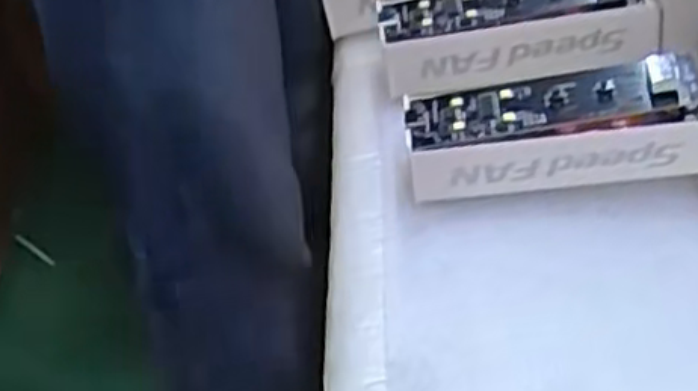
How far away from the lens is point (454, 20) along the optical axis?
35.7cm

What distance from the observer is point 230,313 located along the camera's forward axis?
2.607ft

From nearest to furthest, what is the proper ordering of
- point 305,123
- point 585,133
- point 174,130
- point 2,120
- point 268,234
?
point 585,133
point 174,130
point 268,234
point 305,123
point 2,120

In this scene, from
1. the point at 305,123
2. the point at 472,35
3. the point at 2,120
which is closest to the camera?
the point at 472,35

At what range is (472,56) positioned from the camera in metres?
0.36

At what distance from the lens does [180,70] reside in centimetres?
63.0

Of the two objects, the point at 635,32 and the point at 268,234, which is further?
the point at 268,234

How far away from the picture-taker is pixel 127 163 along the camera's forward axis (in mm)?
712

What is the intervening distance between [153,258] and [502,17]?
18.79 inches

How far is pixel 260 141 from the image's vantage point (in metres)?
0.68

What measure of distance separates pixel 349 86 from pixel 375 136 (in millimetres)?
32

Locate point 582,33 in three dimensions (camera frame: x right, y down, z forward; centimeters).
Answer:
(8.4, -5.8, 35.6)

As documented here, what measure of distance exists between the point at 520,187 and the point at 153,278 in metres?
0.50

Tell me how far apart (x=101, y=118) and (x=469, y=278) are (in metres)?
0.42

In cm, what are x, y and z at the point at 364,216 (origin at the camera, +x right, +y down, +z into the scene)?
(0.5, 0.7, 34.3)

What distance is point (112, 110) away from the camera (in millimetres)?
667

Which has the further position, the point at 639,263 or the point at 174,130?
the point at 174,130

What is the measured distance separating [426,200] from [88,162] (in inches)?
40.34

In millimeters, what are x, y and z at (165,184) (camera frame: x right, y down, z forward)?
(-131, -8, 715)

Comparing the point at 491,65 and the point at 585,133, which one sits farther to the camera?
the point at 491,65

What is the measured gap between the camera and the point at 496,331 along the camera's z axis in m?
0.31

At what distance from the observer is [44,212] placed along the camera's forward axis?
1348 mm

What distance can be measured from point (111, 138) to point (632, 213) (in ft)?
1.47
